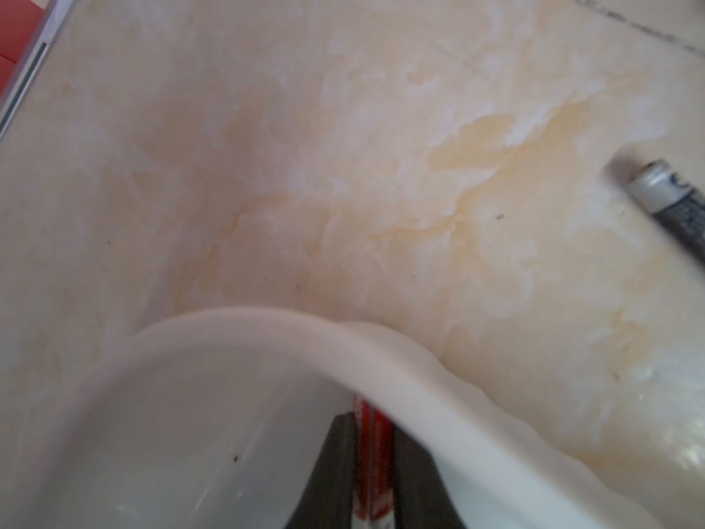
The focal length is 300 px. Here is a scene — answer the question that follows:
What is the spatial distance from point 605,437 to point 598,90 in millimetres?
101

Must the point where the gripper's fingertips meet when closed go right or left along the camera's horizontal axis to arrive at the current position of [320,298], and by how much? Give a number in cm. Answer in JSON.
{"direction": "left", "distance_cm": 1.8}

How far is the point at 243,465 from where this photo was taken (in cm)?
12.0

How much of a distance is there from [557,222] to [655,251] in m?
0.028

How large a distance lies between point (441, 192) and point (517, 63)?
0.047 meters

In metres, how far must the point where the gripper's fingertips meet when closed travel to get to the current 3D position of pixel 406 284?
0.046

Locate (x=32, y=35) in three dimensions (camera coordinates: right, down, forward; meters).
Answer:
(-0.207, -0.140, 0.207)

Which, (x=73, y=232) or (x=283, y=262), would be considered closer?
(x=283, y=262)

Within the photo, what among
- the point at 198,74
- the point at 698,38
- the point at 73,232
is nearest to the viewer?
the point at 698,38

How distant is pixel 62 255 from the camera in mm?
162

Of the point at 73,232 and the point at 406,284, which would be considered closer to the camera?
the point at 406,284

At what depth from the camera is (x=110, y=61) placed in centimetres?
15.6

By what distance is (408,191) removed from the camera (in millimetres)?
107

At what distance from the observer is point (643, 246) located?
0.273ft

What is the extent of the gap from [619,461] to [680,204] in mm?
72

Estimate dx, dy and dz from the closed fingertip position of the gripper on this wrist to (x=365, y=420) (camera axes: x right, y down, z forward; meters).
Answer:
(-0.003, -0.008, -0.010)

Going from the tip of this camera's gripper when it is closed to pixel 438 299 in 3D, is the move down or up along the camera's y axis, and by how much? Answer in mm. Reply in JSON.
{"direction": "up", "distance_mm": 38}

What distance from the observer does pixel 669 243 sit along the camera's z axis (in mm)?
81

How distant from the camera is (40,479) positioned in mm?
159

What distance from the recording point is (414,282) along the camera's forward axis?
0.105 m

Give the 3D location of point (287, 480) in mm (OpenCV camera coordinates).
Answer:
(-24, 75, 113)

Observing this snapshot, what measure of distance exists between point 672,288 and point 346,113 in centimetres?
11.9

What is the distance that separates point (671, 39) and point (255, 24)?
14.9 cm

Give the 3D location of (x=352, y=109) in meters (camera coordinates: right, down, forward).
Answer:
(0.000, -0.056, 0.115)

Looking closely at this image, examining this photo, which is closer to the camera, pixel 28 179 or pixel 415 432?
pixel 415 432

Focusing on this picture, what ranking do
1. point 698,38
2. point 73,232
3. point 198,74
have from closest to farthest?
point 698,38, point 198,74, point 73,232

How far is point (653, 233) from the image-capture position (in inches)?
3.25
